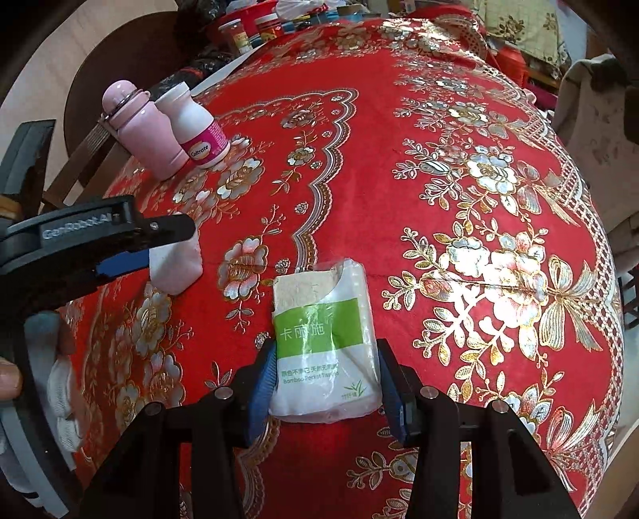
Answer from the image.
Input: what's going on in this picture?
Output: a black gripper with blue pads is around a white and green packet on a red floral tablecloth, with a couple of pink and white bottles and a second gripper device off to the left.
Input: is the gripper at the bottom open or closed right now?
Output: the gripper is open, with its jaws on either side of a small packet.
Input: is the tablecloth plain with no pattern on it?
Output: no, it has a floral pattern
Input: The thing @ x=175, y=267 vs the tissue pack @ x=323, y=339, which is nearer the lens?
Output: tissue pack
